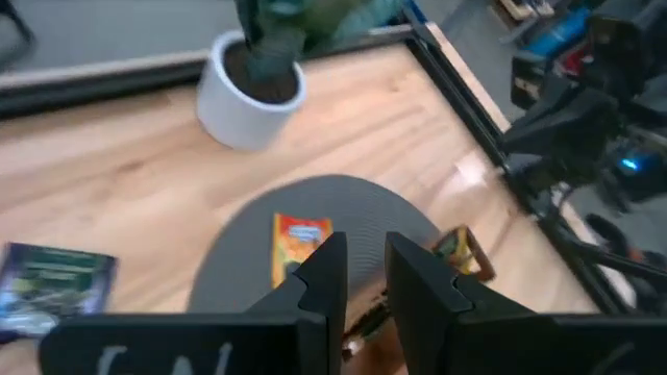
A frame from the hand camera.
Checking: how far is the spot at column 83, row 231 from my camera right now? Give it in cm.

25.3 cm.

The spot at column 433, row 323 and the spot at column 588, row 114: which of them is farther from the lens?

The spot at column 588, row 114.

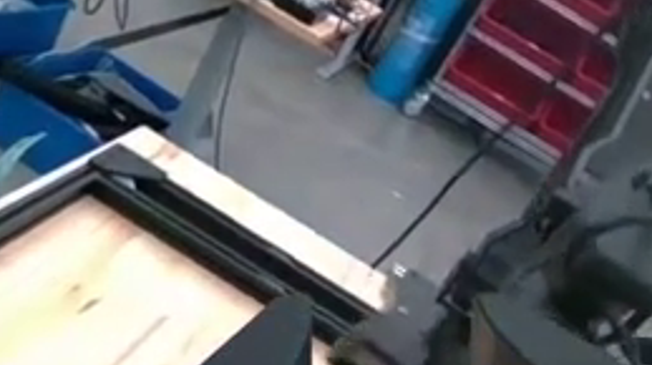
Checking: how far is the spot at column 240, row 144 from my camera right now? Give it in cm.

317.3 cm.

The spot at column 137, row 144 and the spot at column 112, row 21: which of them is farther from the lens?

The spot at column 112, row 21.

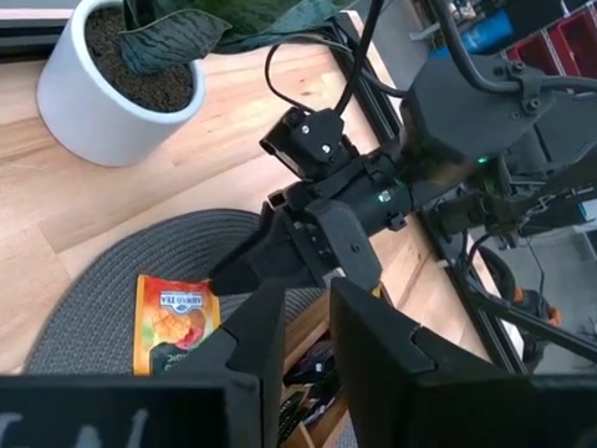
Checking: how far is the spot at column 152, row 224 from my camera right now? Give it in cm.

30.7 cm.

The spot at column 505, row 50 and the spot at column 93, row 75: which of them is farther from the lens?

The spot at column 505, row 50.

